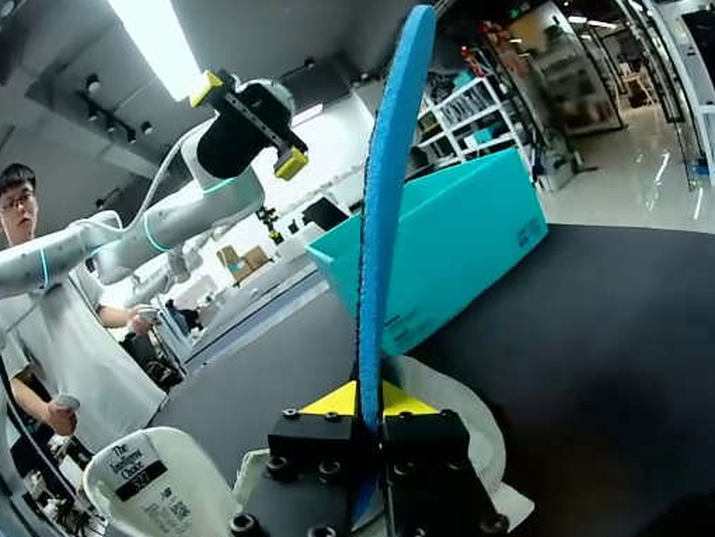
Behind the spot at x=246, y=178, at a greater camera distance, sits the spot at x=572, y=204, by 159 cm.
From the spot at x=419, y=302 to the spot at x=246, y=178 it is 35 cm.
From the look of it, the spot at x=439, y=243 is 33 cm from the camera.
Straight-line distance, the spot at x=331, y=264 to the spot at x=125, y=185: 543 cm.
The vector from the spot at x=271, y=276 to the spot at x=572, y=204 has a length of 252 cm.
The spot at x=125, y=185 lies at roughly 374 cm from the camera.
The spot at x=331, y=264 lies at roughly 30 cm from the camera.
From the look of it, the spot at x=271, y=276 is 185 cm from the camera.
